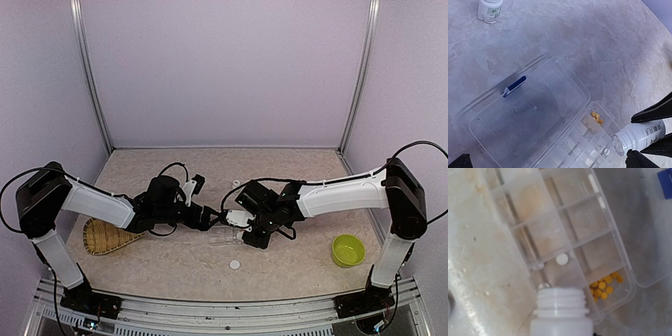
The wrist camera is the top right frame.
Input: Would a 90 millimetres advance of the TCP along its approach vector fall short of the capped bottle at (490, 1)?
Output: yep
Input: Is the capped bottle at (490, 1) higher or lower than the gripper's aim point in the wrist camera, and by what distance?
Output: 79 millimetres up
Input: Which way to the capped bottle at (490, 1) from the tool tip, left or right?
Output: left
